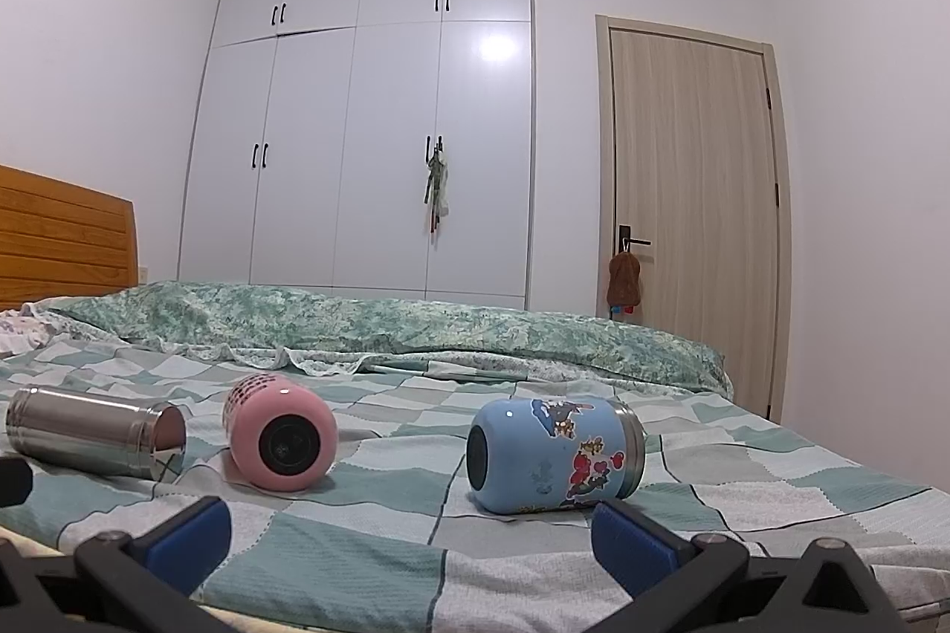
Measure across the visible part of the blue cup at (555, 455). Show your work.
Actual span ~ 7.7 cm
Endpoints: (553, 398), (557, 510)
Span in the image = sqrt((557 - 553)**2 + (510 - 398)**2) = 112 px
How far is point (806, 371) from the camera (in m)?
1.900
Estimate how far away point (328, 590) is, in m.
0.224
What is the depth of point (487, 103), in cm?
221.3
